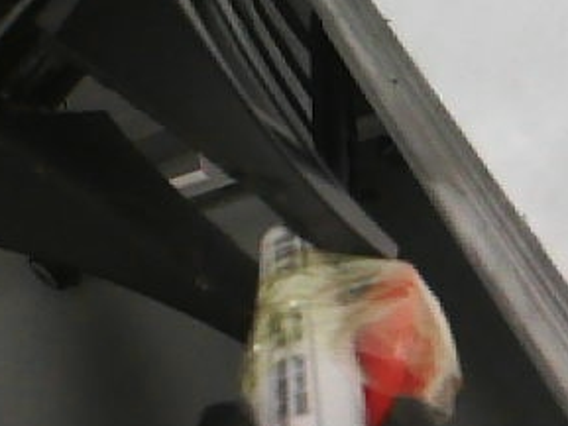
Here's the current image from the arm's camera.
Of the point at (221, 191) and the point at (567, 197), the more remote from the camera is the point at (567, 197).
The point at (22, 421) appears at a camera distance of fifty inches.
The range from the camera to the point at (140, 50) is six inches.
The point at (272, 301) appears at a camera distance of five inches.
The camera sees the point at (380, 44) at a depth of thirteen inches.
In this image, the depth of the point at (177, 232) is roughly seven inches.
